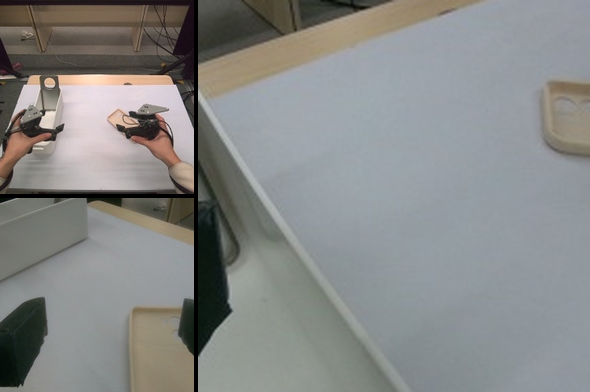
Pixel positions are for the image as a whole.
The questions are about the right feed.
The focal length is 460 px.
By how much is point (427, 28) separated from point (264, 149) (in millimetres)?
225

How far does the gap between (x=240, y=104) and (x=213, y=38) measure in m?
1.661

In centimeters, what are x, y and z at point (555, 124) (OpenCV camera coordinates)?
(12.3, -5.4, 33.9)

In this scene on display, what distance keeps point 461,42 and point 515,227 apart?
22.8 cm

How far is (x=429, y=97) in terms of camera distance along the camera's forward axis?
36.8cm

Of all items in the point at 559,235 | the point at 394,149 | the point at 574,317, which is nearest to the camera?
the point at 574,317

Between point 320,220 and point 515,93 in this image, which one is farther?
point 515,93

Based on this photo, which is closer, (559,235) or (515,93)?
(559,235)

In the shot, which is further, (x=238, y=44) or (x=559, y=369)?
(x=238, y=44)

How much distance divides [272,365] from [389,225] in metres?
0.102

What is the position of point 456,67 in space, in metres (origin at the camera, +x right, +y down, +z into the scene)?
(0.056, -0.114, 0.399)

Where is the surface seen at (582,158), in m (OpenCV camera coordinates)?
(0.133, -0.027, 0.315)

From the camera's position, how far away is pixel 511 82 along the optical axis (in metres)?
0.382

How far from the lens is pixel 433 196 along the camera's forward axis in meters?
0.292

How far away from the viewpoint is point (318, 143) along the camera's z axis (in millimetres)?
329

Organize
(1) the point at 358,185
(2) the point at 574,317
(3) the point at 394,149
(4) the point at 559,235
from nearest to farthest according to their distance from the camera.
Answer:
(2) the point at 574,317 < (4) the point at 559,235 < (1) the point at 358,185 < (3) the point at 394,149

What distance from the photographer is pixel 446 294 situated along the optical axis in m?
0.242

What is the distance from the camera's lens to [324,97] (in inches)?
14.56

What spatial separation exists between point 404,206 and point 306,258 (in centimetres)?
14.7

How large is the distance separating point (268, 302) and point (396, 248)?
0.247ft

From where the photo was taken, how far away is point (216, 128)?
0.630ft

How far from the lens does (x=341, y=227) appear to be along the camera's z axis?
0.275 meters

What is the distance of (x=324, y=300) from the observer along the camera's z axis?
5.76 inches
